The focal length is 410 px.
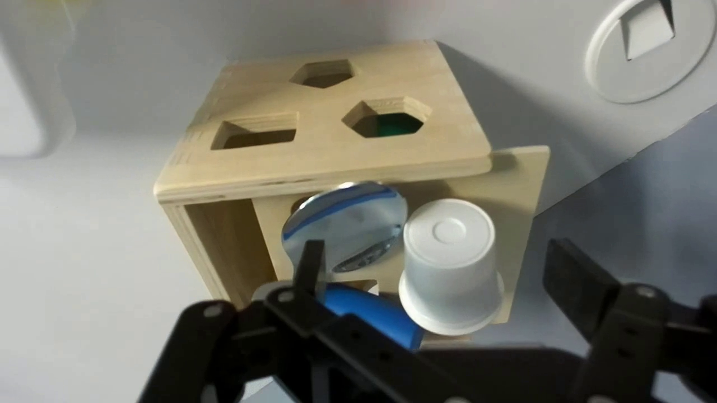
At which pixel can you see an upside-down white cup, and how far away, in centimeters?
[450, 252], 16.8 centimeters

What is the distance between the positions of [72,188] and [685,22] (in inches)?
18.62

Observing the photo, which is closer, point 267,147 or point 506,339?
point 267,147

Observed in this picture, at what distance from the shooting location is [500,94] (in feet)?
1.009

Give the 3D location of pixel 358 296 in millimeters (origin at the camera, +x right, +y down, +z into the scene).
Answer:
(-2, 53, 232)

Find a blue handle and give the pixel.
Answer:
[372,313]

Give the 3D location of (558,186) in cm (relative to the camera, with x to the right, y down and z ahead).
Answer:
(17.7, -1.5, 36.9)

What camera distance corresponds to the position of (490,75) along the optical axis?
0.975 ft

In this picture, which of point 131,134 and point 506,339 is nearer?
point 131,134

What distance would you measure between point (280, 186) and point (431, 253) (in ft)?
0.225

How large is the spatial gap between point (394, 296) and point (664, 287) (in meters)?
0.199

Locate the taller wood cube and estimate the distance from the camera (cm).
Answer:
(336, 151), 18.0 cm

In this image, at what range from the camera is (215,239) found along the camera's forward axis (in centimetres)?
20.7

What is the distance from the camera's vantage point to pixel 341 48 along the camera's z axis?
0.280 metres

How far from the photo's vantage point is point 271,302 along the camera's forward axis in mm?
112

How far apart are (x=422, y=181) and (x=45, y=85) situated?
15.3 centimetres

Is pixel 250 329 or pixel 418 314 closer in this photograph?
pixel 250 329

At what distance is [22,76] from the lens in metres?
0.150

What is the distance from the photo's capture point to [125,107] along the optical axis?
298 mm

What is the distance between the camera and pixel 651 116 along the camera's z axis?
12.84 inches
